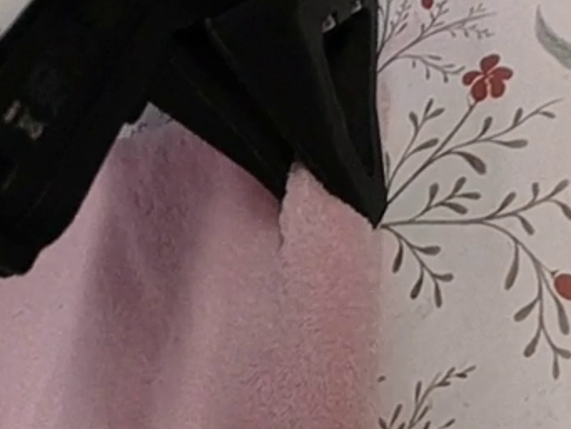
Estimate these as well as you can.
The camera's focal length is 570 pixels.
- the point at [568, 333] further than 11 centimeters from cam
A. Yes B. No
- A.
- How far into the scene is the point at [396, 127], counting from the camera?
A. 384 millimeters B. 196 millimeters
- B.
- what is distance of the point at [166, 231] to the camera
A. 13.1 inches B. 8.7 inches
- B.
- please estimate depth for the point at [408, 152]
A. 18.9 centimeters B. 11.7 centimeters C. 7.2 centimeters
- A.
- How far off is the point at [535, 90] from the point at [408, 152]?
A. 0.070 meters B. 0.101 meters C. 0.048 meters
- C.
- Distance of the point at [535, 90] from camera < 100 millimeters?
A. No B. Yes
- A.
